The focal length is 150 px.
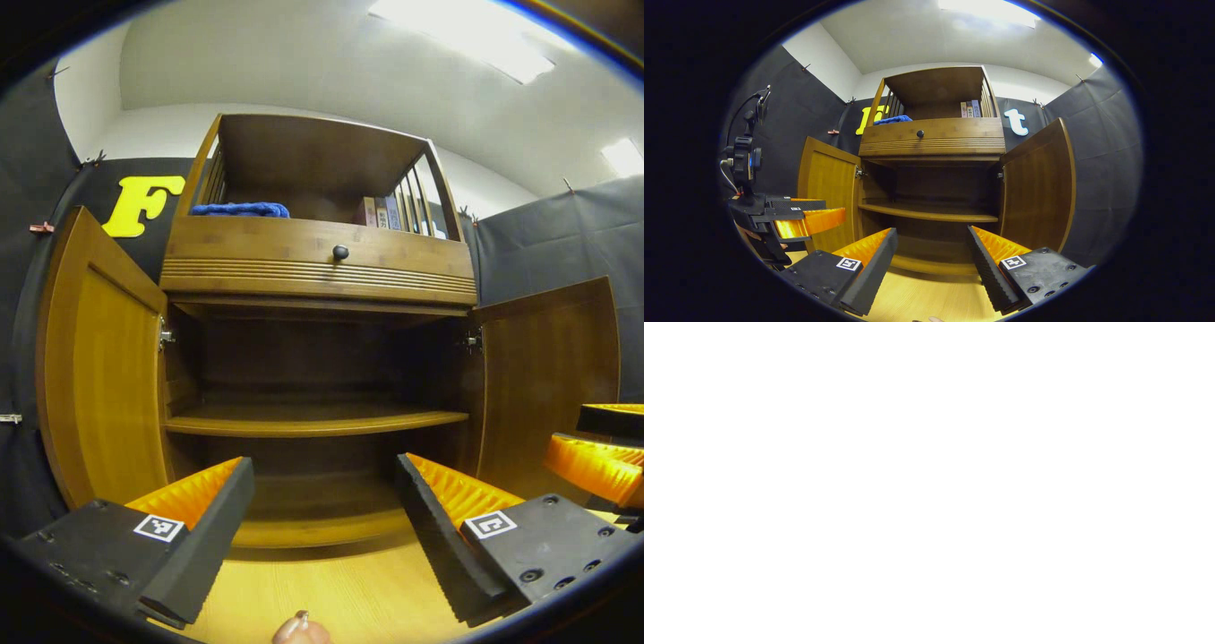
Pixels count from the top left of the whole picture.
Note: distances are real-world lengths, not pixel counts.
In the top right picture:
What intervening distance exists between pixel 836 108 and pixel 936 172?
1146 millimetres

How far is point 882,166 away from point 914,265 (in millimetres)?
580

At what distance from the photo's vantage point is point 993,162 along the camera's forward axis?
0.488 m

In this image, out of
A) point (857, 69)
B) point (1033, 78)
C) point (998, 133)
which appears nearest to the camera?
point (998, 133)

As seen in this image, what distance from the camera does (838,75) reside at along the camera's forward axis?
1.229 meters

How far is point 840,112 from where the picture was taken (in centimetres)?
108.8

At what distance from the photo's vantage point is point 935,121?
50.3cm

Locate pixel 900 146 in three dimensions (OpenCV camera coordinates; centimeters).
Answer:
(-10.8, -7.6, 50.6)

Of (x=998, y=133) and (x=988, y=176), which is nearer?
(x=998, y=133)

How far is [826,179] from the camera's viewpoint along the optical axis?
376mm

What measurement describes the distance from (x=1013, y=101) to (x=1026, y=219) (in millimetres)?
1231

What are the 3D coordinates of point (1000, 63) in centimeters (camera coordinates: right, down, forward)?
(103.4, -169.1, 142.1)

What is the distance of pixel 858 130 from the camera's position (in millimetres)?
1066

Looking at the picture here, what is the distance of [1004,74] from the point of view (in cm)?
138.6

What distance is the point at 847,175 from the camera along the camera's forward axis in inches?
18.70

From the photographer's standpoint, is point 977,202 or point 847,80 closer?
point 977,202

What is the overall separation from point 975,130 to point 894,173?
0.574 meters
